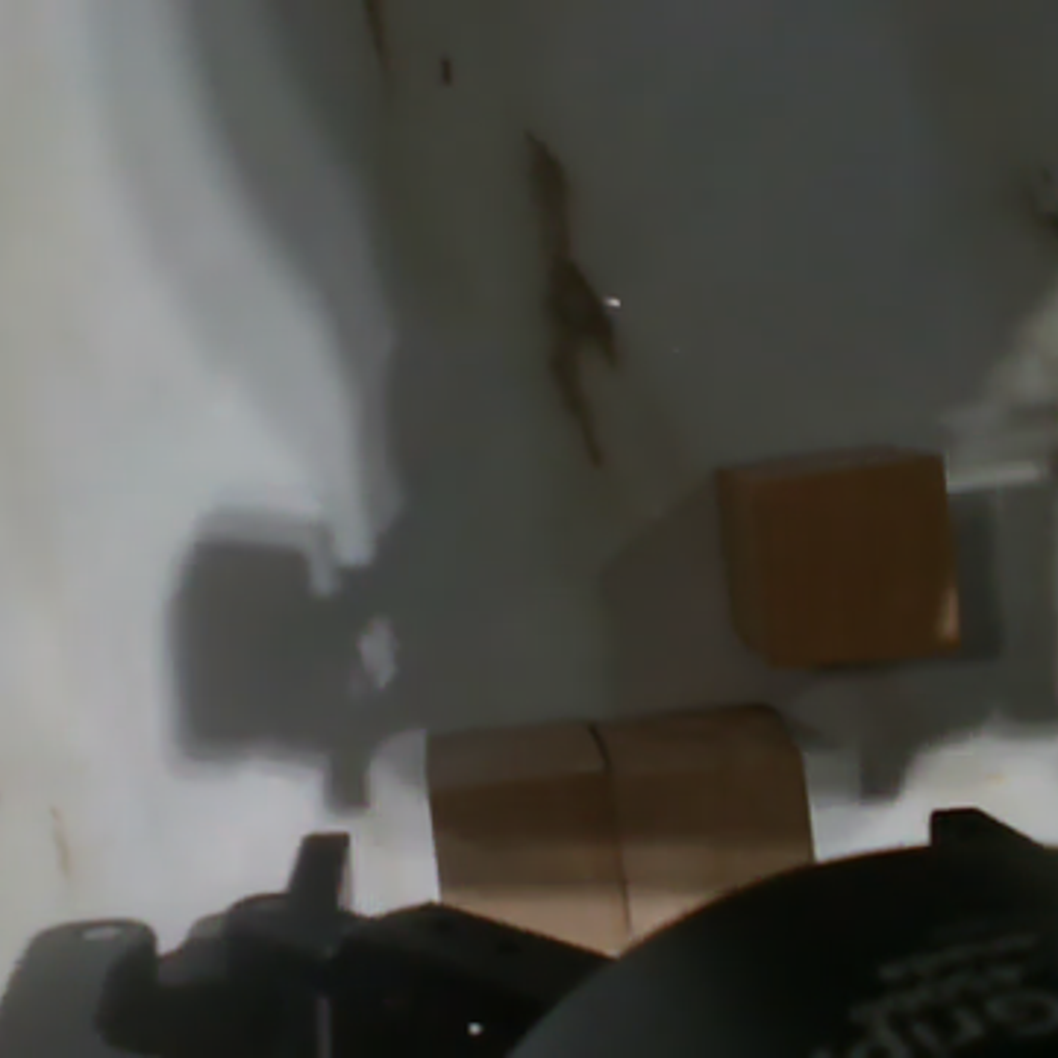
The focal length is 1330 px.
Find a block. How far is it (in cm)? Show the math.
Position in the image: (839, 530)
Edge pixels: (829, 453), (850, 663)
Size in the image = √((850 - 829)² + (663 - 453)²) = 211 px
True size ≈ 3.3 cm
Distance = focal length · true size / size in the image = 1330 · 3.3 / 211 = 20.8 cm
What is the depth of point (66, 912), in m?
0.246
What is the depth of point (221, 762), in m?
0.241
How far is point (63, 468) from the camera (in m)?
0.236
